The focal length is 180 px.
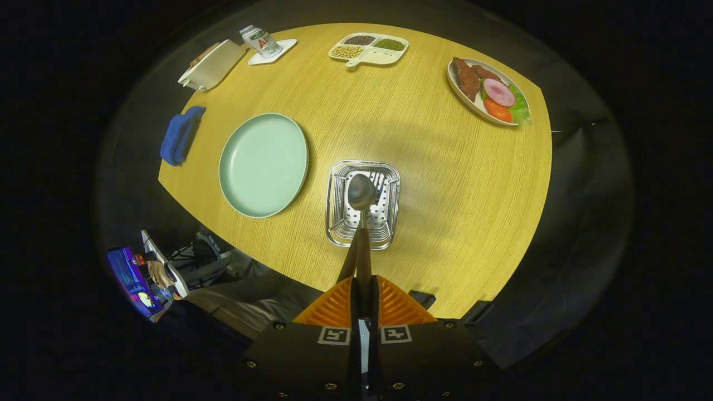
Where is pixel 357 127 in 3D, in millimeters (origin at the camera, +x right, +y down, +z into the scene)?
(-5, -156, 279)

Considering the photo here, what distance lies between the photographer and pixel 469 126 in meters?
0.257

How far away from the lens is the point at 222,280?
121.6cm

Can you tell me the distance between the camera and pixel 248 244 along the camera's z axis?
1.075ft

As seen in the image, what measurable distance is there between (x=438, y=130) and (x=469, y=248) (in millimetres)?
244

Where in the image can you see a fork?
[377, 181]

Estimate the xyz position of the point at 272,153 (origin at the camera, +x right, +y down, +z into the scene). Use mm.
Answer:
(-162, -113, 293)

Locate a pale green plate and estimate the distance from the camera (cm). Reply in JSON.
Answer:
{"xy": [263, 164], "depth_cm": 29.8}

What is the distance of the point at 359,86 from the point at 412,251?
35.8 cm

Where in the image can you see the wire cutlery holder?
(380, 216)

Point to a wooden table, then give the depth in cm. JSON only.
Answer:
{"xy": [423, 167], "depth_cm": 27.6}

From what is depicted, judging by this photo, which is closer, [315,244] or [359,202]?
[359,202]

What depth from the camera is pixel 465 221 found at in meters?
0.277

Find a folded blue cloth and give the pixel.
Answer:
(179, 135)

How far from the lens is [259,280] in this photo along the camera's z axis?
0.531 m

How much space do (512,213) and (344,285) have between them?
0.339 m

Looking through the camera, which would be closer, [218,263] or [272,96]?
[272,96]

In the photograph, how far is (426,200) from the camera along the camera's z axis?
11.05 inches

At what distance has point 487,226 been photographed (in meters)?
0.272

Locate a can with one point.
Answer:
[261,40]

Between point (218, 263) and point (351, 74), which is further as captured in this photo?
point (218, 263)

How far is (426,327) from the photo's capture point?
0.065 metres

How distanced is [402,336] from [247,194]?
35.7 centimetres
